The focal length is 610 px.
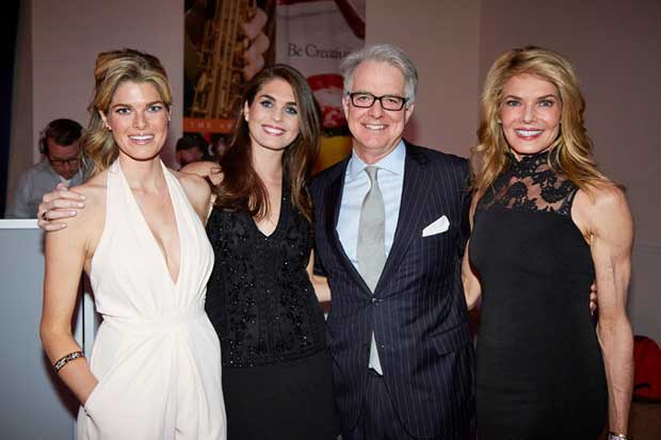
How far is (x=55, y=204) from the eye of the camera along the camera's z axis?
1.96 meters

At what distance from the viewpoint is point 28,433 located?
8.83ft

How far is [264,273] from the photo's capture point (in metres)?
2.39

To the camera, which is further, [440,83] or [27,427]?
[440,83]

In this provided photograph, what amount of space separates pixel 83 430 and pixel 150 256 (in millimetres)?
643

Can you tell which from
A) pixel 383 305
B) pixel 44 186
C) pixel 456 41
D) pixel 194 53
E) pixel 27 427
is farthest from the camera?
pixel 456 41

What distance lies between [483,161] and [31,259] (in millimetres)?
1956

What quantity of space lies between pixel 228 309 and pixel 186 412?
425 mm

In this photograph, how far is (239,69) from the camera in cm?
671

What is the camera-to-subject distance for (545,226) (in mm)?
2086

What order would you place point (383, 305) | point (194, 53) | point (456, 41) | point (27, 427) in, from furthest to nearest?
1. point (456, 41)
2. point (194, 53)
3. point (27, 427)
4. point (383, 305)

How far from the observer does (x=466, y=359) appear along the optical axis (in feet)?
7.75

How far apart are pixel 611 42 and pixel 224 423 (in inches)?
196

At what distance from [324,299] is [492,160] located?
3.13 feet

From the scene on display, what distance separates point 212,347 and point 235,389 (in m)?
0.22

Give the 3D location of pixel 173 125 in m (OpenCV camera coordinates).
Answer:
(-1.66, -1.00, 6.47)

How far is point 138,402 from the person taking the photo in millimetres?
2002

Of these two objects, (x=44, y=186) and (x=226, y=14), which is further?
(x=226, y=14)

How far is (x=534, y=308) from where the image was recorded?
2.11 m

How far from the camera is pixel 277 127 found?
8.28 feet

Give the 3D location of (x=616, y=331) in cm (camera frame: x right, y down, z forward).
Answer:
(98, 38, 210)

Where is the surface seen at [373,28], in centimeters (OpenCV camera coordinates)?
(52, -232, 742)

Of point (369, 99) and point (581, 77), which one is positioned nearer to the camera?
point (369, 99)
